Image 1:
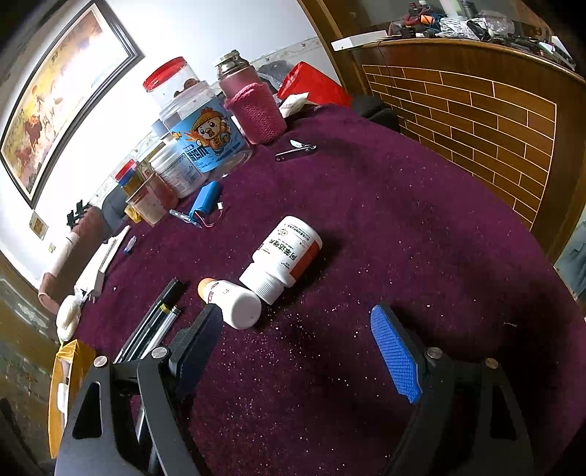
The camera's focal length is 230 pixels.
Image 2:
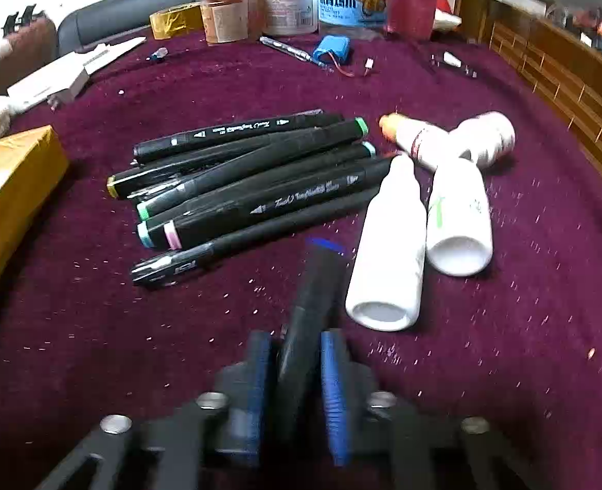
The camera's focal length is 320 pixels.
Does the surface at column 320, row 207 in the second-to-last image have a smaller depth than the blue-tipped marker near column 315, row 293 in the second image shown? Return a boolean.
False
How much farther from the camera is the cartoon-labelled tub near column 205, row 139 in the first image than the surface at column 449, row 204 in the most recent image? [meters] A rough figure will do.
0.17
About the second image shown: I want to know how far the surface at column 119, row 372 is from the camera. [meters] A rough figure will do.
0.12
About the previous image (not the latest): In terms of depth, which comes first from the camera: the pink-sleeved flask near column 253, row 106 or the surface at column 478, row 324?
surface at column 478, row 324
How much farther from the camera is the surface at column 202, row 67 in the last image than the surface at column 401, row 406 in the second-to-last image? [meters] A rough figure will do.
0.24
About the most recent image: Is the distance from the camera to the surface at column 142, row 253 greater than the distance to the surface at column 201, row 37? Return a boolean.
False
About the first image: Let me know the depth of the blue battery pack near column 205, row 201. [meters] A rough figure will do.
0.29
